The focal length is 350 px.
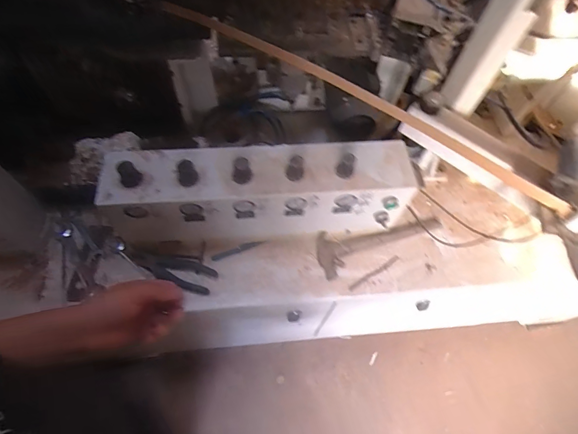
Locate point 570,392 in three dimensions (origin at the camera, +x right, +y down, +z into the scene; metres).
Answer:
(0.915, 0.570, 1.126)

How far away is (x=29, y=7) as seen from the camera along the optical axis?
0.64 metres

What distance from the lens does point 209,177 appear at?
25.02 inches

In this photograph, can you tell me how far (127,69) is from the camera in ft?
2.31

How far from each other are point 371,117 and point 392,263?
34.4 centimetres

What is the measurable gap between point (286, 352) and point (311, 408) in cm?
19.7

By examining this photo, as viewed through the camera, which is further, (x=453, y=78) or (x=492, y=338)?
(x=492, y=338)

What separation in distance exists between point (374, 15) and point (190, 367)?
1113 mm

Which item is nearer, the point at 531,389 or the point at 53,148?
the point at 53,148

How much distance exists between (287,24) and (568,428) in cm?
143.1

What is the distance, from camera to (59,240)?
0.74m

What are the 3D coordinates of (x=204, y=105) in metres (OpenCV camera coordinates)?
(-0.216, -0.283, 0.883)

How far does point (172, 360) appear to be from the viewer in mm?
1100

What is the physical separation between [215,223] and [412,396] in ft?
3.10

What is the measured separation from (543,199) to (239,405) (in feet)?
3.40

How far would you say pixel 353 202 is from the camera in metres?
0.68

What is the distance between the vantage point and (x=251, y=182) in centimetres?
64.6

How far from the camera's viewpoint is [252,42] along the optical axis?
63.4cm

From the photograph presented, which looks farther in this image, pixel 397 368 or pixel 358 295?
pixel 397 368

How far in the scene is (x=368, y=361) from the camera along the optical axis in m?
1.20

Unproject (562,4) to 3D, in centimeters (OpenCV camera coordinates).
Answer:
(59.1, -45.8, 74.9)
